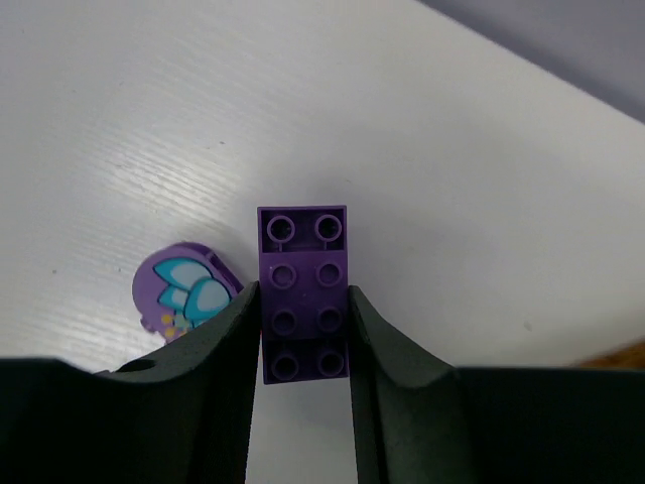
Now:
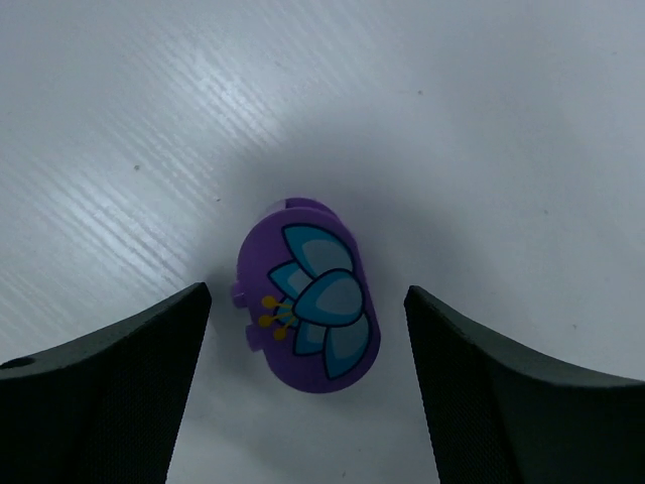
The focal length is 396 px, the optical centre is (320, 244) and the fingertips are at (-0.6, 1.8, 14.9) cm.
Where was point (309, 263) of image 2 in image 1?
[180, 282]
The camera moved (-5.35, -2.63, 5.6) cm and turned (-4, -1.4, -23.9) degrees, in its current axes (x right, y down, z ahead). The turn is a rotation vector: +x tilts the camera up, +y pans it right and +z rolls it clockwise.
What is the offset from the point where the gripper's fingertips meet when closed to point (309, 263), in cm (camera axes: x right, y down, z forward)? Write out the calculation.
Match in image 1: (180, 282)
Lens distortion: small
With the camera's turn undone = (180, 282) rotated by (4, 1.4, 23.9) degrees = (193, 197)
Parallax in x = 193 − 309 = -116 px
Pixels from centre = 193 − 320 = -127 px
Depth = (focal length × move right − pixels from centre × move ahead) ÷ parallax = (396 × (-5.35) − (-127) × 5.6) ÷ (-116) = (-2118.6 − (-711.2)) ÷ (-116) = -1407.4 ÷ (-116) = 12.1 cm
Right of the camera = (x − centre x) × depth ÷ focal length = (309 − 320) × 12.1 ÷ 396 = -0.3 cm
Down from the camera = (y − centre y) × depth ÷ focal length = (263 − 244) × 12.1 ÷ 396 = 0.6 cm
From the fingertips = (right, down, depth) − fingertips = (-0.3, 0.6, 12.1) − (-0.6, 1.8, 14.9) = (0.3, -1.2, -2.8) cm
Between the fingers? no
